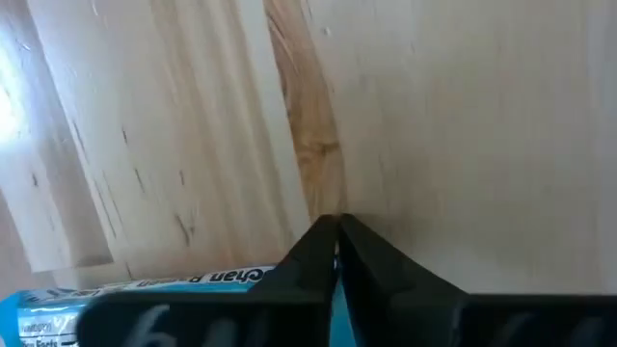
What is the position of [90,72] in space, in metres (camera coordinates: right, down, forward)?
(-0.077, -0.036, 0.108)

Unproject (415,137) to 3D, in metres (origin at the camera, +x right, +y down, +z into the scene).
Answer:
(0.031, -0.012, 0.092)

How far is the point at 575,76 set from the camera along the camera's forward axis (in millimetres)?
81

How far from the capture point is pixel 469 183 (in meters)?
0.092

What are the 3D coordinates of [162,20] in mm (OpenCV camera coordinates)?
(-48, -50, 99)

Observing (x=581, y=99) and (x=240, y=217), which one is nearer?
(x=581, y=99)

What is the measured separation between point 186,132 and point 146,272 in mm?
61

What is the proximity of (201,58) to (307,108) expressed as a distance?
0.038 m

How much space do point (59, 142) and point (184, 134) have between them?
0.054 m

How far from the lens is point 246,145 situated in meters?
0.103

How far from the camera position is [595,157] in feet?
0.277

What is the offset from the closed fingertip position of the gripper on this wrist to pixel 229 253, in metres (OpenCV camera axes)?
(-0.040, 0.009, 0.005)

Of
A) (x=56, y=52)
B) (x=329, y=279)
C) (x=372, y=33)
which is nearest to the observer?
(x=329, y=279)

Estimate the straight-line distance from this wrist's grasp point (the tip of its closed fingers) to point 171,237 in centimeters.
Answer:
6.4

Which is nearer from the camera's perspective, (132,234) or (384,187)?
(384,187)

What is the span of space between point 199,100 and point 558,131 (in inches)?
4.23

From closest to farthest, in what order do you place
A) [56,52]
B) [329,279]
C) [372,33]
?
[329,279], [372,33], [56,52]

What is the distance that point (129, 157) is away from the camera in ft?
0.371

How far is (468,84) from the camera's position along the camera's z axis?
0.284ft

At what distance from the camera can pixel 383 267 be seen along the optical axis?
6.9 cm

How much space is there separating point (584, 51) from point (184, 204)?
0.128m

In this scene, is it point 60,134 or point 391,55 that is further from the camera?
point 60,134

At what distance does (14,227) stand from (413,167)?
0.537 ft

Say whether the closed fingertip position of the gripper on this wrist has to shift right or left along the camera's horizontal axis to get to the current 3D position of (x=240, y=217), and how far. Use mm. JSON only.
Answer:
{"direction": "left", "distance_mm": 35}

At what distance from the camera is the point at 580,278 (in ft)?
0.303

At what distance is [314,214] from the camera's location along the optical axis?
10.4 cm

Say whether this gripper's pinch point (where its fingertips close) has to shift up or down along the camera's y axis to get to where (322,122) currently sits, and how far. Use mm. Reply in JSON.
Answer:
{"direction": "up", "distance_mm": 36}
